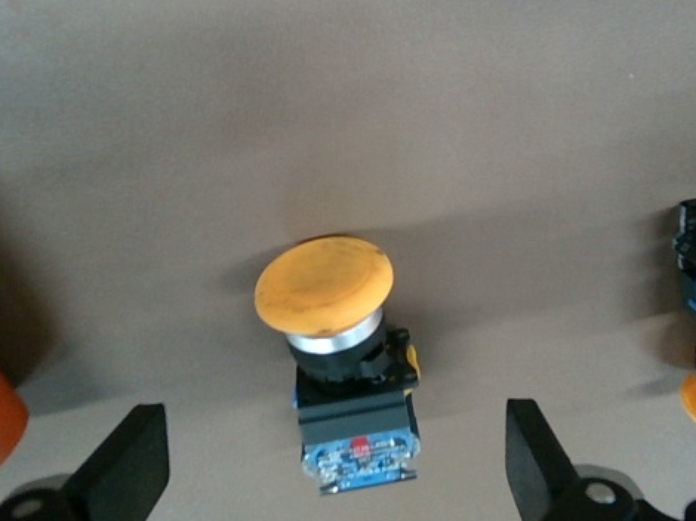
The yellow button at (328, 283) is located 4 centimetres from the end effector's fingertips.
